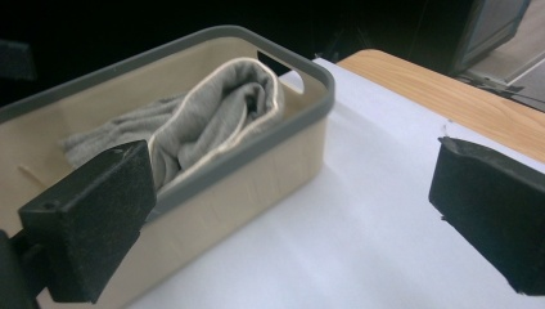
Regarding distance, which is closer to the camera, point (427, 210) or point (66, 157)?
point (427, 210)

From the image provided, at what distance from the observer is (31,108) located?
0.830 ft

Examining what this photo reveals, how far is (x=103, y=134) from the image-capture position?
0.271m

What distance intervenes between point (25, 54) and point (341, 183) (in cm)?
26.2

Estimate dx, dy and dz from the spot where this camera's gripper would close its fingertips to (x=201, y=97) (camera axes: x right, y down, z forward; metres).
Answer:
(-0.055, -0.043, 0.068)

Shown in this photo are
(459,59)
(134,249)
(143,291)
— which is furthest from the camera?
(459,59)

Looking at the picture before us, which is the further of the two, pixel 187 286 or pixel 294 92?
pixel 294 92

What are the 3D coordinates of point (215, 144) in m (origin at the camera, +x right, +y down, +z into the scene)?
(-0.036, -0.006, 0.179)

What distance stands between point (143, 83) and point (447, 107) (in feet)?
1.155

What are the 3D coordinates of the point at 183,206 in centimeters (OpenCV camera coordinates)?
(-5.4, 3.2, 17.0)

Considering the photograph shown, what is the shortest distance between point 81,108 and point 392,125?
12.52 inches

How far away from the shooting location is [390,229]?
217 millimetres

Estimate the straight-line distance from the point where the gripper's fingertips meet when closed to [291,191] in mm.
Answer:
133

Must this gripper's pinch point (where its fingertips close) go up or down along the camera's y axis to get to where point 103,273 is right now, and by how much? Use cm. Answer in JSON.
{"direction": "down", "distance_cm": 2.1}

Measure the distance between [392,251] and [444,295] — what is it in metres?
0.039

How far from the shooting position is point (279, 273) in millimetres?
204

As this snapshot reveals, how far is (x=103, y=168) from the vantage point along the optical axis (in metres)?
0.067

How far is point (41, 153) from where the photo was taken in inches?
10.65

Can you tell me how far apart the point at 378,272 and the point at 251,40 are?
245mm

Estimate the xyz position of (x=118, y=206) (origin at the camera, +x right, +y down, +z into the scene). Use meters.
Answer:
(-0.038, 0.013, 0.069)

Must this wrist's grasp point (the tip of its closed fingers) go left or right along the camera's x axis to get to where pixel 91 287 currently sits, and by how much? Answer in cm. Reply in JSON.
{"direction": "left", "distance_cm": 4.8}

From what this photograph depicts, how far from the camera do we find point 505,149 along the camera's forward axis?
0.256 meters

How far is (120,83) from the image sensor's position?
28.4cm

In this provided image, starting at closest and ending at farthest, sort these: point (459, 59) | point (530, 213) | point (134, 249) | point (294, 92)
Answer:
point (530, 213) → point (134, 249) → point (294, 92) → point (459, 59)

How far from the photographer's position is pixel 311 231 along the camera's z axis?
224 millimetres

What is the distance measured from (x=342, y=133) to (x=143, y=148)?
0.246 metres

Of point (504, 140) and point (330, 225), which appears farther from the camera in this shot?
point (504, 140)
